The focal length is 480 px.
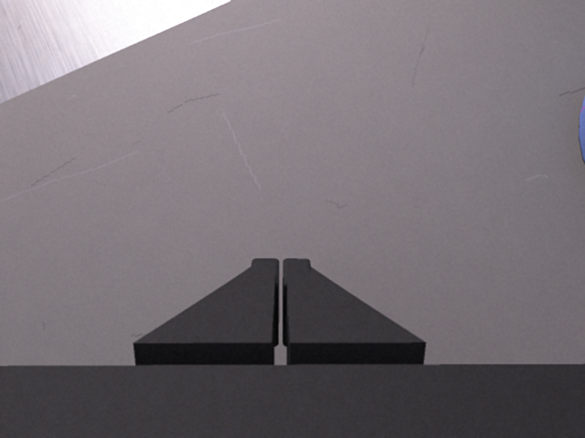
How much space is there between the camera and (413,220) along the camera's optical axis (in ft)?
0.517

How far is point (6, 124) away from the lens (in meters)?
0.217

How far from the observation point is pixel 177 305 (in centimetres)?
16.8

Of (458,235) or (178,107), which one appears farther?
(178,107)

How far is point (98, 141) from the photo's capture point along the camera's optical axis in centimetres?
20.1

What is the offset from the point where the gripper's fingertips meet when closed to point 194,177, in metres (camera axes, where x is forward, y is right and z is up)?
(0.038, -0.034, 0.037)

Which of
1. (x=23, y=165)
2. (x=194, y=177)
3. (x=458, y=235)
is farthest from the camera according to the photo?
(x=23, y=165)

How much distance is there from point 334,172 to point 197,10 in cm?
10.3

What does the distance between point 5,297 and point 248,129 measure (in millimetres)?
114

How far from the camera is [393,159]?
0.546 feet

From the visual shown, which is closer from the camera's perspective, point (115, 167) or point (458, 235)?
point (458, 235)

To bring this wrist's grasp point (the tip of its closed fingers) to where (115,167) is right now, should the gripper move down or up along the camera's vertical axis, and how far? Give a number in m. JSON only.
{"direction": "up", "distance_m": 0.042}

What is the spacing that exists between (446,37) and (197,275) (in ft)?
0.410

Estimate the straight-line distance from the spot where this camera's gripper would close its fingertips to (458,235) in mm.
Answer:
59

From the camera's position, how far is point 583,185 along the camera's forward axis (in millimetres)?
148

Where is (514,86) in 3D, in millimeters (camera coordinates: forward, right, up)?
(165, 76, 45)

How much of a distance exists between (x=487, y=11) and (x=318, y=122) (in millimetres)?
74

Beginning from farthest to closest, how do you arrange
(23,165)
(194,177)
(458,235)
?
1. (23,165)
2. (194,177)
3. (458,235)

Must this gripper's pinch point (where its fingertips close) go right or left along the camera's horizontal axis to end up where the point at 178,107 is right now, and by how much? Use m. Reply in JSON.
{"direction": "left", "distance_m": 0.043}

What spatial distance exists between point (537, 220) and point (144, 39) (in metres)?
0.175

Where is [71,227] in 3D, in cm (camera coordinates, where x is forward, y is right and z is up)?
(18.9, -8.7, -0.3)

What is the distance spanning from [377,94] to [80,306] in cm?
13.4

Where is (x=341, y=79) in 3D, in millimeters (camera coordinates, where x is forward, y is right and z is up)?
(182, 18, 53)

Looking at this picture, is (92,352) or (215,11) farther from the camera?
(215,11)

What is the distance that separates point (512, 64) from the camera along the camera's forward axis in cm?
16.7

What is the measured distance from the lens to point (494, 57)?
170 mm

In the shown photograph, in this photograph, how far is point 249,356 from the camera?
0.085 m
